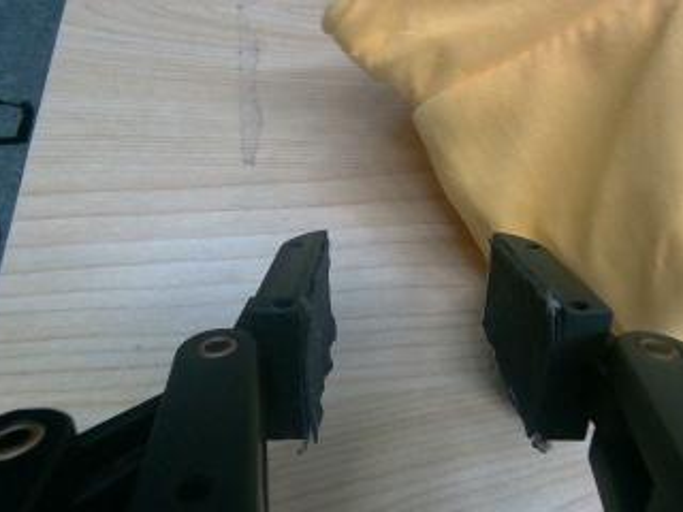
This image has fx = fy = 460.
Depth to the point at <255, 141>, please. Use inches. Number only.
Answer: 7.4
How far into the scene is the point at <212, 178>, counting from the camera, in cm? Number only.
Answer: 17.8
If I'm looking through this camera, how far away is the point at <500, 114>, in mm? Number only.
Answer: 126
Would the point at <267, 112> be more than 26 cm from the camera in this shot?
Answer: Nope
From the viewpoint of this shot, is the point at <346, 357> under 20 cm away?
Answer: Yep
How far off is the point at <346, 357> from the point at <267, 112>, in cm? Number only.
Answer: 10.8
